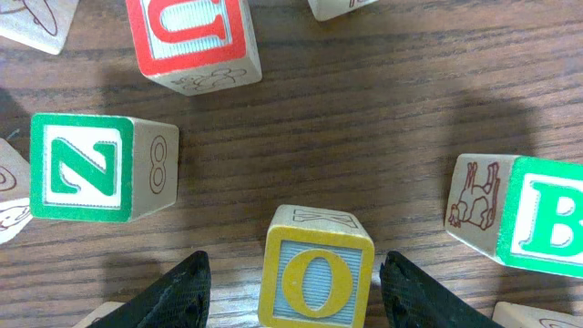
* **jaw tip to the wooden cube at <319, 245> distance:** 2.0 centimeters
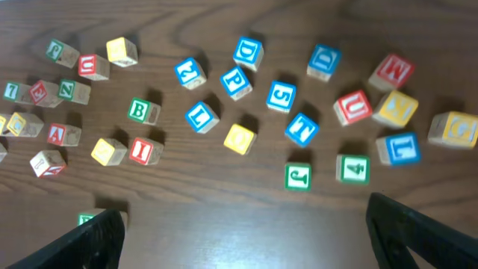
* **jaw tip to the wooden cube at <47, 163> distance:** 39.2 centimeters
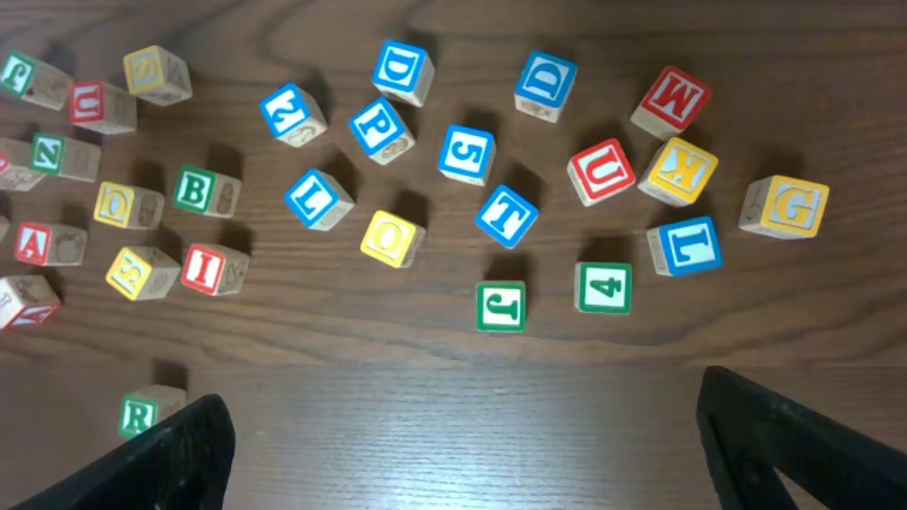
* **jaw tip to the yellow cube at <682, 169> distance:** 23.9 centimeters
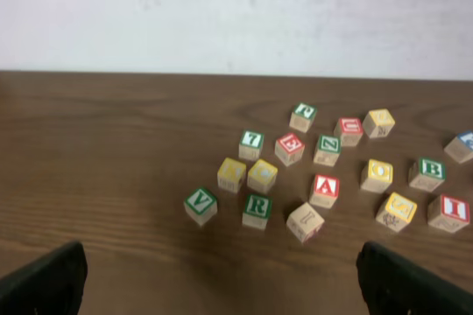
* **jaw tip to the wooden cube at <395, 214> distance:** 31.5 centimeters
